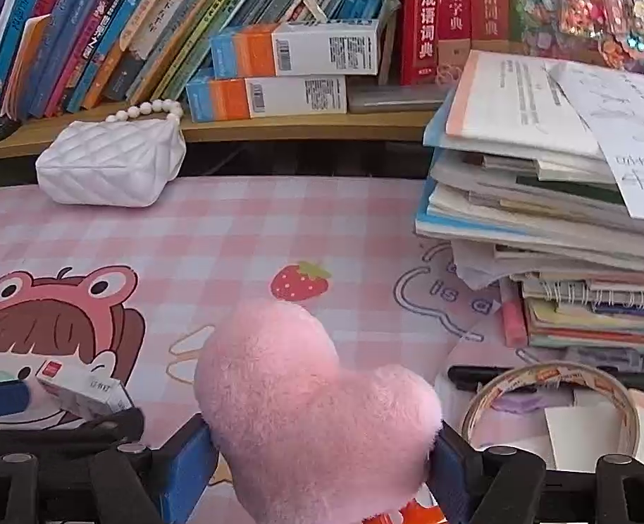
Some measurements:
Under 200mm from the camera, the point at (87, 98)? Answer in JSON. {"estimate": false}
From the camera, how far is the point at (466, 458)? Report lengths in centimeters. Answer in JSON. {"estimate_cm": 9.8}
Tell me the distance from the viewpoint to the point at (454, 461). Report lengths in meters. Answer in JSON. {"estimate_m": 0.100}
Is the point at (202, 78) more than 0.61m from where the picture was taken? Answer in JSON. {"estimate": false}
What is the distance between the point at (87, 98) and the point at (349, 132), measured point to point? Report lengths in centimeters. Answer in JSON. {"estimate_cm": 31.7}
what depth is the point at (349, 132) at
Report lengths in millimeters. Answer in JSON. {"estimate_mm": 449}
